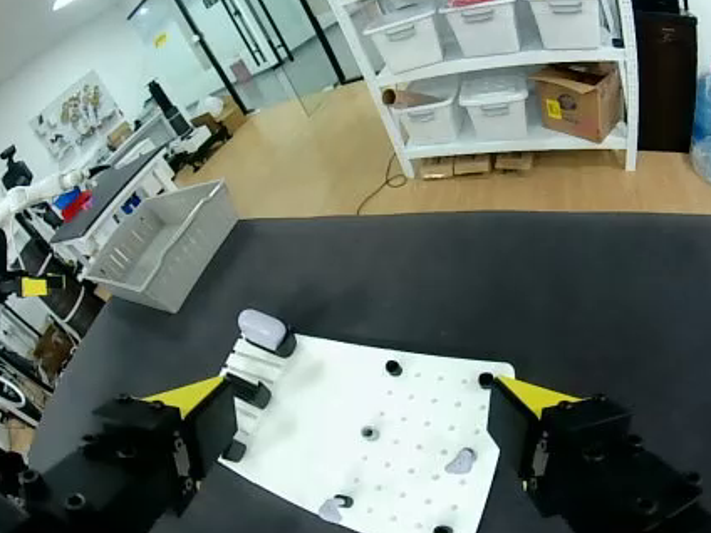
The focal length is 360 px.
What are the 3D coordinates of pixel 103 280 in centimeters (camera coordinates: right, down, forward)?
(-48.3, 3.0, 55.4)

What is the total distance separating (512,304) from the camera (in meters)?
0.29

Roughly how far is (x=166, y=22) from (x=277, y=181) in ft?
10.64

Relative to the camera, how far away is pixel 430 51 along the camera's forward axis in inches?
47.83

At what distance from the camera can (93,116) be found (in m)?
3.18

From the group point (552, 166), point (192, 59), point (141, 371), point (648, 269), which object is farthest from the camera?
point (192, 59)

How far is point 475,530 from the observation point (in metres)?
0.18

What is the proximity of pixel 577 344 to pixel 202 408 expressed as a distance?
0.885 ft

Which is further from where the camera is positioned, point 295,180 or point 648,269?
point 295,180

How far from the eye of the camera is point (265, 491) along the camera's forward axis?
0.860 ft

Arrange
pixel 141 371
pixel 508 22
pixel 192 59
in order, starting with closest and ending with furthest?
pixel 141 371 < pixel 508 22 < pixel 192 59

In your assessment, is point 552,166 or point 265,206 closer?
point 552,166

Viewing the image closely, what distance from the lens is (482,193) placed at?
152.7 cm

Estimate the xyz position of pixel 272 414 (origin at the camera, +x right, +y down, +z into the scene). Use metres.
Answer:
(-0.080, 0.141, 0.311)

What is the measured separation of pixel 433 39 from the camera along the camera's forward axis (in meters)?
1.17

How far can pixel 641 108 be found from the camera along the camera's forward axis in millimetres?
1097

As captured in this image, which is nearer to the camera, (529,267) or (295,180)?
(529,267)

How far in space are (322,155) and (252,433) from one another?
2296 millimetres

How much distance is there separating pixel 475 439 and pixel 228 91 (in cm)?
469.3

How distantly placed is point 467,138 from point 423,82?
1.173 feet

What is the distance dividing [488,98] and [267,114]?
120.07 inches

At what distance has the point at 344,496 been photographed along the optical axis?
227 millimetres

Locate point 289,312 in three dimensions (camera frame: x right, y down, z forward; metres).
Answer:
(-0.077, 0.053, 0.404)
